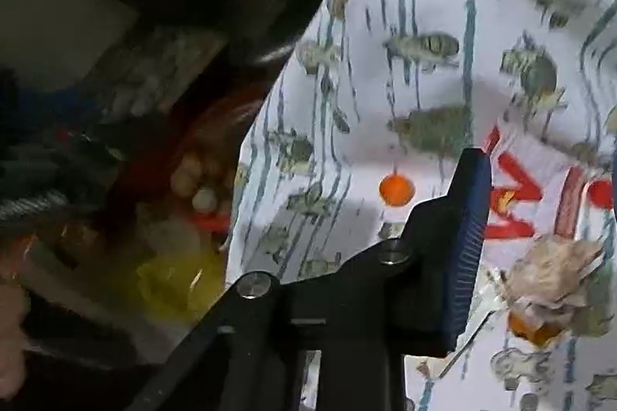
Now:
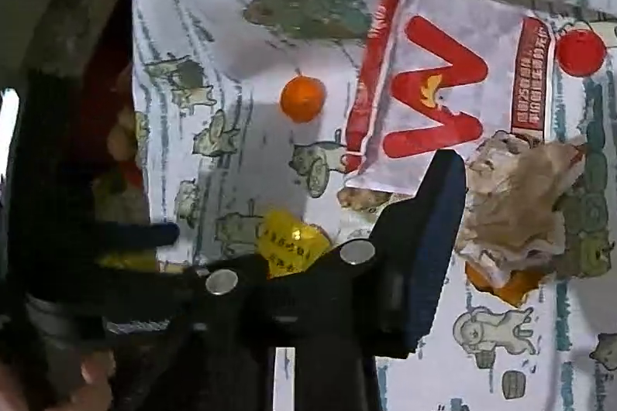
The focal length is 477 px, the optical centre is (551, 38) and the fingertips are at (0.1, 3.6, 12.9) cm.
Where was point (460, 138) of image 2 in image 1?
[518, 234]
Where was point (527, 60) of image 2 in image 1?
[569, 193]
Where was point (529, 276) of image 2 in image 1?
[553, 329]
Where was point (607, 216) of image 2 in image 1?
[609, 300]
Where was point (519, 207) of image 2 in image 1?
[561, 275]
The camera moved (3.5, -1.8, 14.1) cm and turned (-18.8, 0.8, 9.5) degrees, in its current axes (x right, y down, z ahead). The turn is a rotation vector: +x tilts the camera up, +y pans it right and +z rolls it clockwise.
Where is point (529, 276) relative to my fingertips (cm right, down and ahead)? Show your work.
Same point in image 1: (553, 329)
Lens distortion: too large to triangulate
Depth by eye ≈ 22.3 cm
Right of the camera ≈ -1.1 cm
Down from the camera ≈ 12.2 cm
From the fingertips = (right, down, depth) − fingertips = (-1.1, 12.2, 22.3) − (0.1, 3.6, 12.9) = (-1.2, 8.6, 9.4) cm
Between the fingers? no
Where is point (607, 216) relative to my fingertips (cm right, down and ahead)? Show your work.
Same point in image 1: (609, 300)
Lens distortion: too large to triangulate
Depth by eye ≈ 24.5 cm
Right of the camera ≈ 3.0 cm
Down from the camera ≈ 9.7 cm
From the fingertips = (right, down, depth) − fingertips = (3.0, 9.7, 24.5) − (0.1, 3.6, 12.9) = (2.9, 6.1, 11.6) cm
Between the fingers? no
